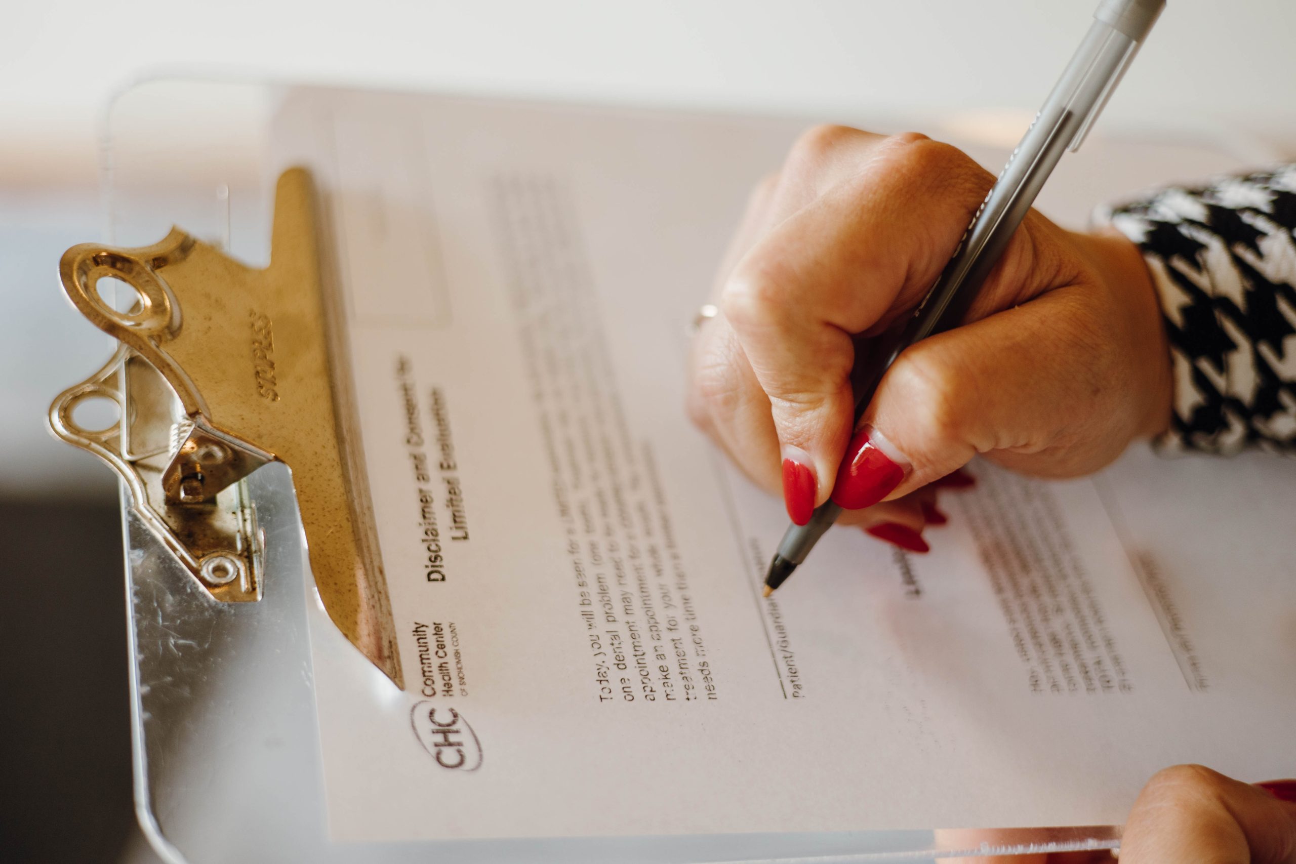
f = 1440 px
**Give an estimate of the distance between the clipboard clip at x=232, y=409 and point x=1151, y=252.
a. 9 inches b. 5 inches**
a. 9 inches

**How far is point x=1169, y=294 from where the picture was taken?
a. 43 inches b. 30 inches c. 14 inches d. 21 inches**
c. 14 inches

**Tell me the distance from the camera to the clipboard clip.
a. 6 inches b. 3 inches c. 25 inches d. 12 inches**
d. 12 inches

**Find the depth of point x=1151, y=252.
a. 8 inches b. 15 inches**
b. 15 inches

